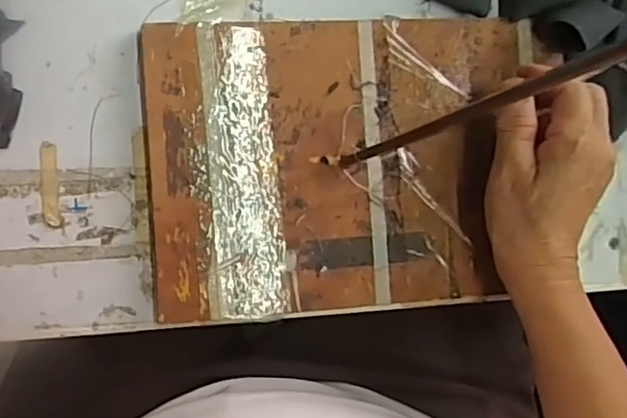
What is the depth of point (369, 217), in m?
0.359
